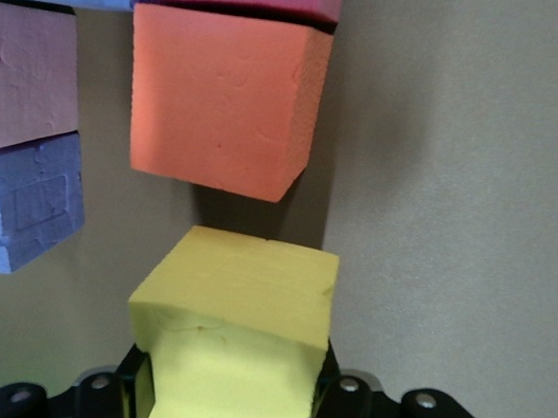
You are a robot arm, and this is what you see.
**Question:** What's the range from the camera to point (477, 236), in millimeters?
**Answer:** 193 mm from the camera.

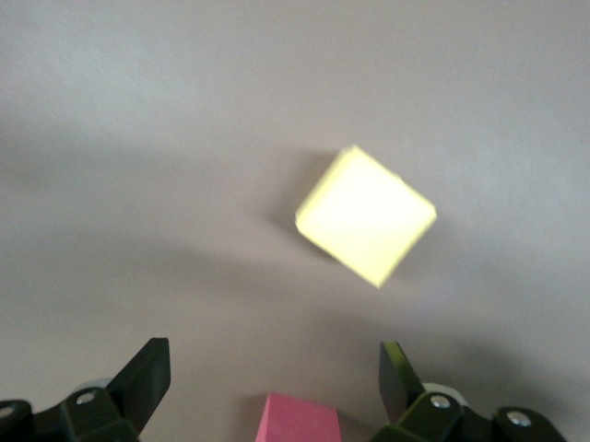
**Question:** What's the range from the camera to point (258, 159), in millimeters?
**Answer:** 269 mm from the camera.

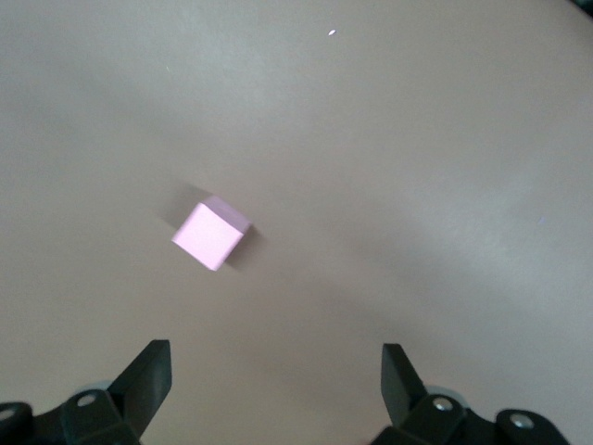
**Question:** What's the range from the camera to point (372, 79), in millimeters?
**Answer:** 443 mm from the camera.

